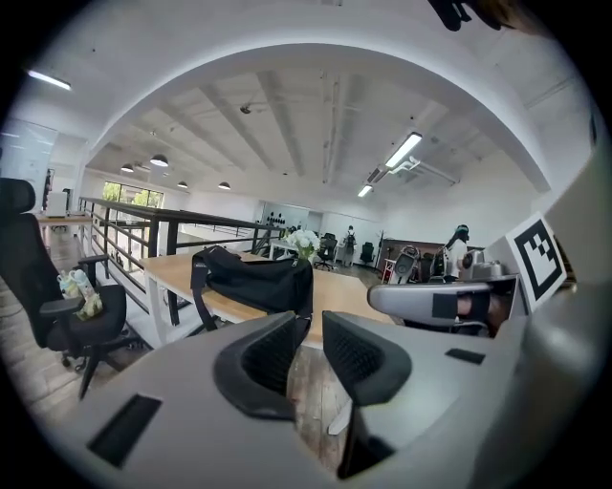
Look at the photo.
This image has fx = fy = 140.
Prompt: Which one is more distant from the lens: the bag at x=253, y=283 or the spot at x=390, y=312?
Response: The bag at x=253, y=283, I'd say.

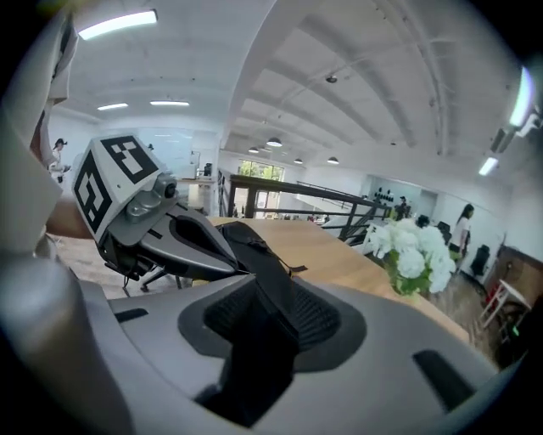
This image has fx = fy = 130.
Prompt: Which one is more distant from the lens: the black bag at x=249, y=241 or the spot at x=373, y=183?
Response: The spot at x=373, y=183, I'd say.

